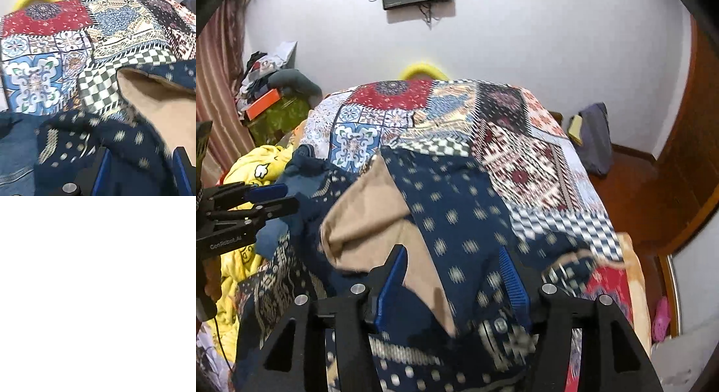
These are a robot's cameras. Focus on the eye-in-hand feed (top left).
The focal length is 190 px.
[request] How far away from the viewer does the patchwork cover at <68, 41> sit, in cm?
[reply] 41 centimetres.
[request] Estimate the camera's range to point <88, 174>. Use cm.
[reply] Its depth is about 9 centimetres.
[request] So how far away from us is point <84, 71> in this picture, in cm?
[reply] Maybe 35 centimetres.
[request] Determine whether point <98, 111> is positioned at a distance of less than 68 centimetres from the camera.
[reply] Yes
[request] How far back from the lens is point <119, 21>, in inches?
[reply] Estimated at 17 inches.
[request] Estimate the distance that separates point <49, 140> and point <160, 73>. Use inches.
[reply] Looks like 7 inches.
